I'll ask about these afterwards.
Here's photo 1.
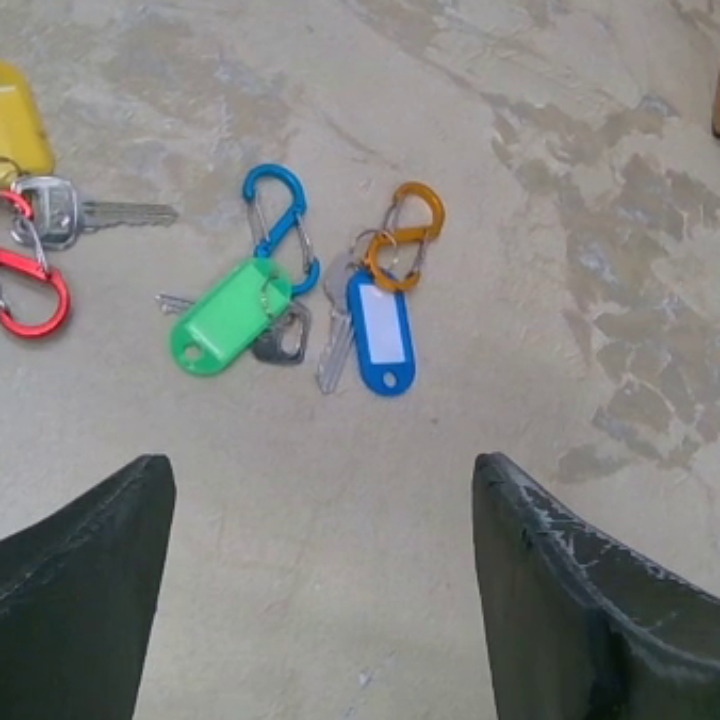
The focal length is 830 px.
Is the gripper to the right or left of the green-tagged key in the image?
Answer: Right
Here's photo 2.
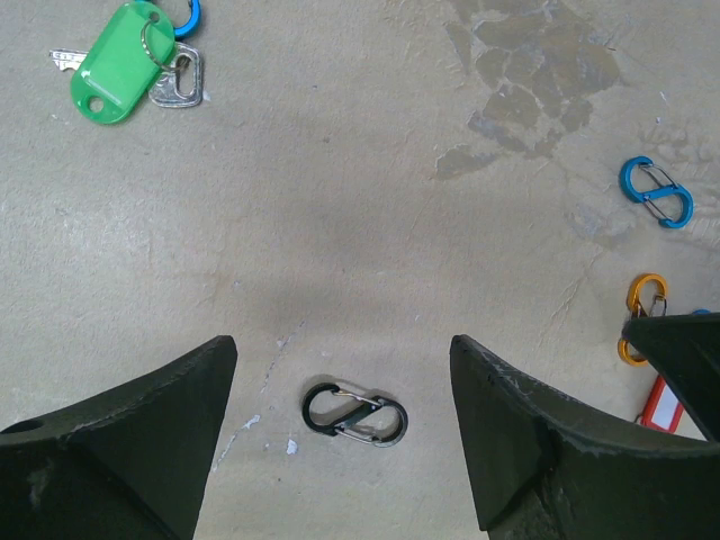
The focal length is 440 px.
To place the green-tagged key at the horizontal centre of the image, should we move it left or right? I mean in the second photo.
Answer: Right
